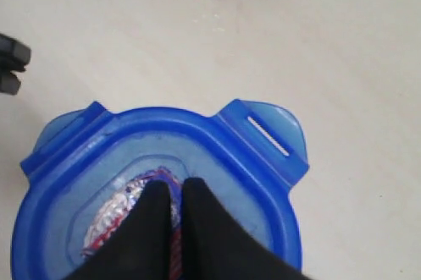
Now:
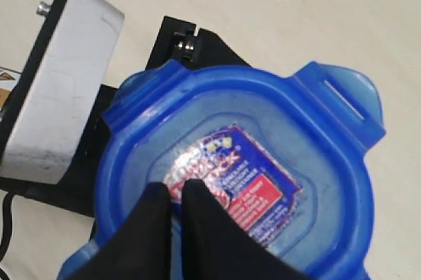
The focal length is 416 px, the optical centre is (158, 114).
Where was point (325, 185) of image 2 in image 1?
[253, 226]
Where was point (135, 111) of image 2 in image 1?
[56, 158]
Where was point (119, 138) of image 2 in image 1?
[39, 188]
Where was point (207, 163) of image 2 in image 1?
hidden
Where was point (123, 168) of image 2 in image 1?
[43, 222]
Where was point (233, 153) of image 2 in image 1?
hidden
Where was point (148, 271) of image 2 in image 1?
on the gripper
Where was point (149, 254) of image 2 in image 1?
on the gripper
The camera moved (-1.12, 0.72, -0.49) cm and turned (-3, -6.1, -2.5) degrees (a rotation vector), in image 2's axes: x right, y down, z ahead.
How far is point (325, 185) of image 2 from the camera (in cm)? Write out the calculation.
In image 1: (253, 226)
Lens distortion: small
Without the rotation = (253, 226) rotated by (3, 6.1, 2.5) degrees = (295, 211)
Disparity in x = 295 - 325 = -30 px
Pixels from centre = 295 - 158 = 137 px
Depth = (focal length * move right - pixels from centre * move ahead) / disparity = (416 * (-1.12) - 137 * (-0.49)) / (-30) = (-465.92 - (-67.13)) / (-30) = -398.79 / (-30) = 13.3 cm
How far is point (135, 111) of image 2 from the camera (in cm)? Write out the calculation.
In image 1: (56, 158)
Lens distortion: small
Without the rotation = (56, 158) rotated by (3, 6.1, 2.5) degrees = (101, 132)
Disparity in x = 101 - 135 = -34 px
Pixels from centre = 101 - 158 = -57 px
Depth = (focal length * move right - pixels from centre * move ahead) / disparity = (416 * (-1.12) - (-57) * (-0.49)) / (-34) = (-465.92 - 27.93) / (-34) = -493.85 / (-34) = 14.5 cm
